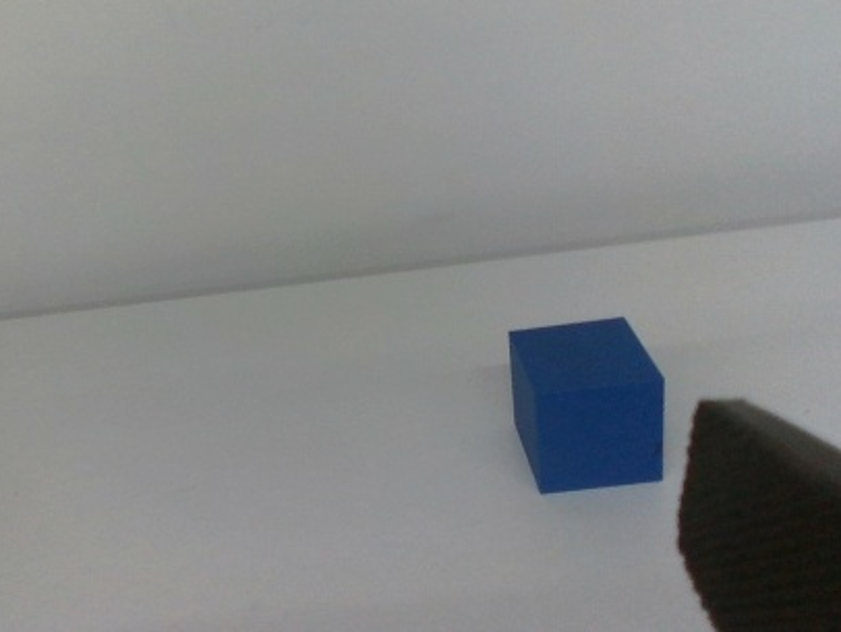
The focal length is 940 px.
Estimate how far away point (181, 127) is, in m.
0.603
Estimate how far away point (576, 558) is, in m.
0.357
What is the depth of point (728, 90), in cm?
59.0
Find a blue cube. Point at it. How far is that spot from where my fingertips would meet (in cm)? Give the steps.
Where the fingertips would meet: at (316, 504), depth: about 11.9 cm
Blue cube: at (587, 403), depth: about 37.0 cm
Forward = object depth - fingertip depth = 37.0 - 11.9 = 25.1 cm
Right of the fingertips: about 11.5 cm
Down from the fingertips: about 2.5 cm
Total distance = sqrt(forward^2 + right^2 + down^2) = sqrt(25.1^2 + 11.5^2 + 2.5^2) = 27.7 cm
